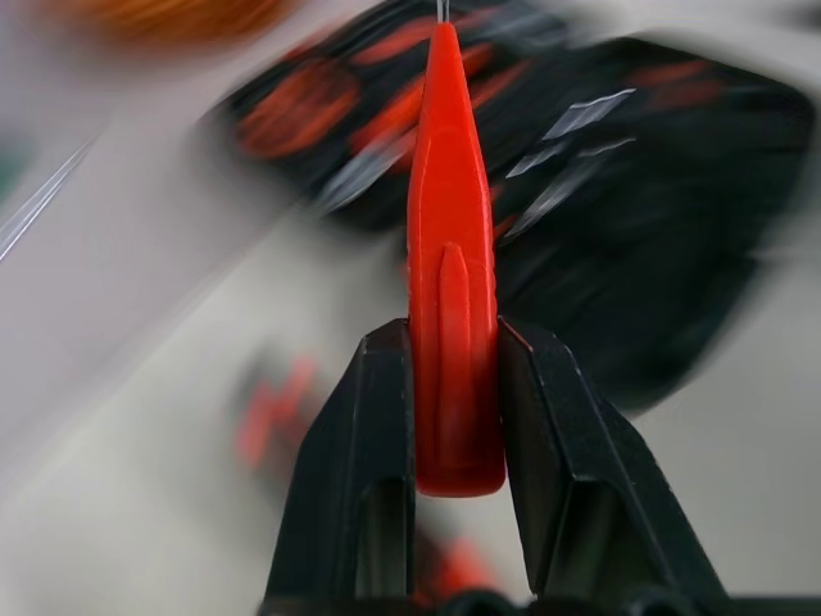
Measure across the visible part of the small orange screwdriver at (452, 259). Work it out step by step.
Real size ~ 1.7 cm
Edge pixels: (408, 262), (495, 257)
Apparent size = sqrt((495 - 408)**2 + (262 - 257)**2) = 87 px
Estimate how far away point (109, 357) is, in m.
0.232
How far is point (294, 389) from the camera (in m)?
0.214
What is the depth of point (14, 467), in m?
0.206
